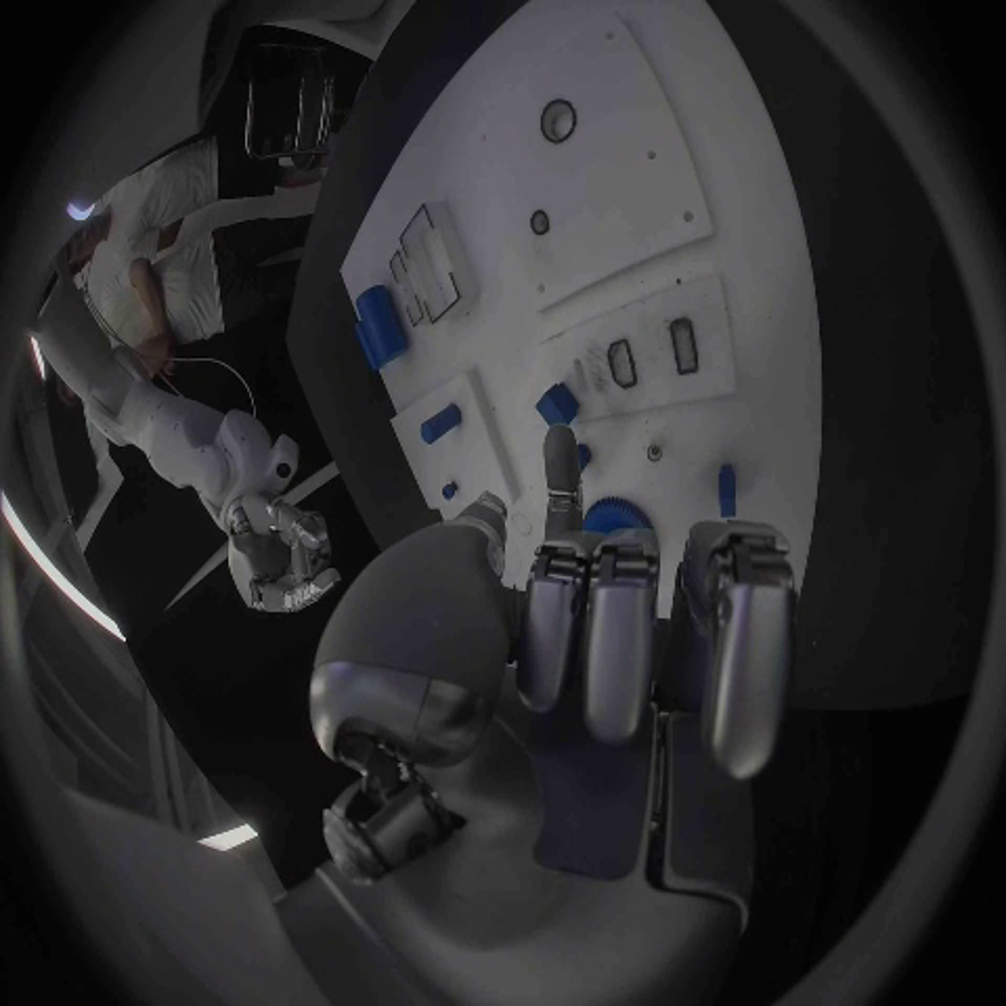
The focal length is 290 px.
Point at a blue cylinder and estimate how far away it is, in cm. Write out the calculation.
Pixel: (378, 330)
Edge pixels: (364, 292), (389, 359)
Span in pixels = √((389 − 364)² + (359 − 292)²) = 72 px
Real span ≈ 6.0 cm
Depth = focal length × real span ÷ span in pixels = 290 × 6.0 ÷ 72 = 24.2 cm
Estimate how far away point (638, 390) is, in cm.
15.5
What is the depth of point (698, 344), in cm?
12.1
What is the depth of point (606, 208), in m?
0.11
